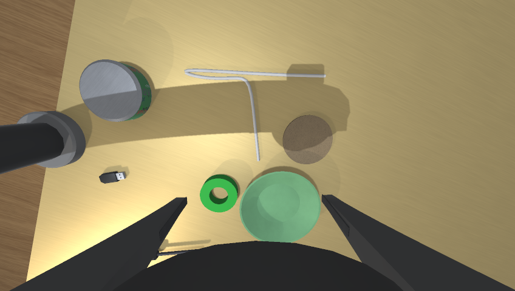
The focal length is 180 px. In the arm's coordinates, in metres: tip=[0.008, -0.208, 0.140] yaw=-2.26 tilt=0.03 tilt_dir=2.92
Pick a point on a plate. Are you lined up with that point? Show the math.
Plate: at (280, 207)
Spot straight below the gripper: (252, 139)
Gap right in the image ≈ 0.050 m
Gap up in the image ≈ -0.130 m
Image right, in the arm's axes = (cos(yaw), sin(yaw)) = (cos(-2.26), sin(-2.26)) = (-0.636, -0.772)
Image up, in the arm's axes = (-sin(yaw), cos(yaw)) = (0.772, -0.636)
Move = gap right · image right + gap up · image up = 0.050 · (-0.636, -0.772) + (-0.130) · (0.772, -0.636) = (-0.132, 0.044) m
Target = tip + move = (0.008, -0.208) + (-0.132, 0.044) = (-0.124, -0.164) m
Distance to move = √((-0.132)² + 0.044²) = 0.139 m
Lined up (within 0.02 m)? 0.139 ≥ 0.02, so no
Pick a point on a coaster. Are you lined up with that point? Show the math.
Coaster: at (307, 139)
Spot straight below the gripper: (252, 139)
Gap right in the image ≈ 0.094 m
Gap up in the image ≈ -0.002 m
Image right, in the arm's axes = (cos(yaw), sin(yaw)) = (cos(-2.26), sin(-2.26)) = (-0.636, -0.772)
Image up, in the arm's axes = (-sin(yaw), cos(yaw)) = (0.772, -0.636)
Move = gap right · image right + gap up · image up = 0.094 · (-0.636, -0.772) + (-0.002) · (0.772, -0.636) = (-0.061, -0.071) m
Target = tip + move = (0.008, -0.208) + (-0.061, -0.071) = (-0.053, -0.279) m
Distance to move = √((-0.061)² + (-0.071)²) = 0.094 m
Lined up (within 0.02 m)? 0.094 ≥ 0.02, so no
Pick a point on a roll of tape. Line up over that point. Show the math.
Roll of tape: at (215, 201)
Spot straight below the gripper: (252, 139)
Gap right in the image ≈ -0.067 m
Gap up in the image ≈ -0.109 m
Image right, in the arm's axes = (cos(yaw), sin(yaw)) = (cos(-2.26), sin(-2.26)) = (-0.636, -0.772)
Image up, in the arm's axes = (-sin(yaw), cos(yaw)) = (0.772, -0.636)
Move = gap right · image right + gap up · image up = -0.067 · (-0.636, -0.772) + (-0.109) · (0.772, -0.636) = (-0.042, 0.121) m
Target = tip + move = (0.008, -0.208) + (-0.042, 0.121) = (-0.034, -0.087) m
Distance to move = √((-0.042)² + 0.121²) = 0.128 m
Already lined up (within 0.02 m)? 0.128 ≥ 0.02, so no
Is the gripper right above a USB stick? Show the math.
USB stick: at (112, 177)
Spot straight below the gripper: (252, 139)
Gap right in the image ≈ -0.239 m
Gap up in the image ≈ -0.062 m
Image right, in the arm's axes = (cos(yaw), sin(yaw)) = (cos(-2.26), sin(-2.26)) = (-0.636, -0.772)
Image up, in the arm's axes = (-sin(yaw), cos(yaw)) = (0.772, -0.636)
Move = gap right · image right + gap up · image up = -0.239 · (-0.636, -0.772) + (-0.062) · (0.772, -0.636) = (0.104, 0.224) m
Target = tip + move = (0.008, -0.208) + (0.104, 0.224) = (0.112, 0.016) m
Distance to move = √(0.104² + 0.224²) = 0.247 m
Lined up (within 0.02 m)? 0.247 ≥ 0.02, so no
